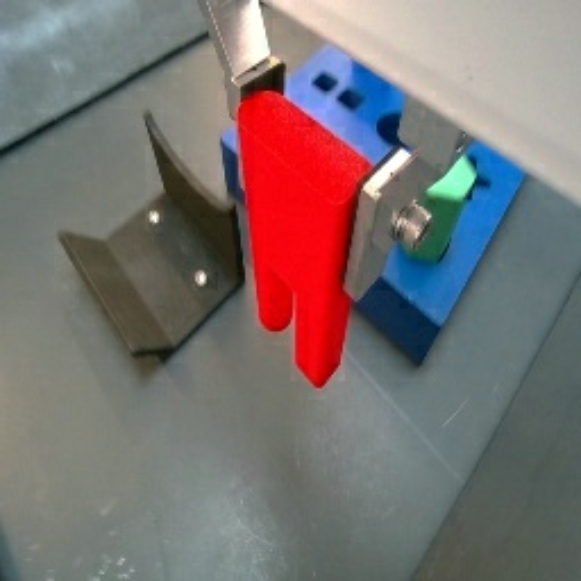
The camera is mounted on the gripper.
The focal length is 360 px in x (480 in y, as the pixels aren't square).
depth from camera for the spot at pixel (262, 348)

about 29.4 centimeters

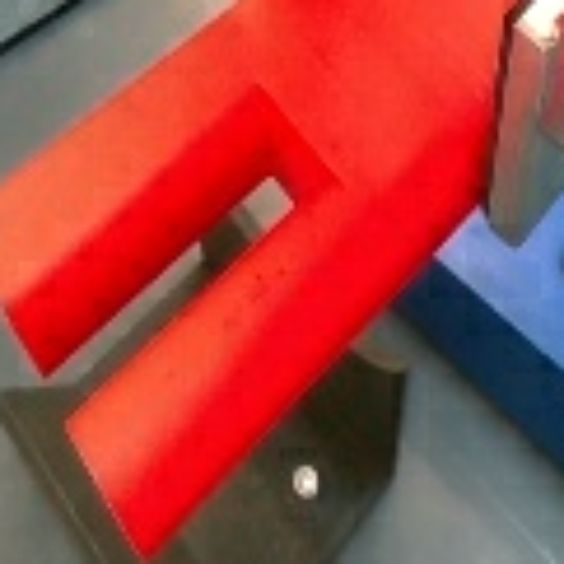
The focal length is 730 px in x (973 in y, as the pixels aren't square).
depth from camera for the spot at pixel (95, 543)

about 26.9 centimeters

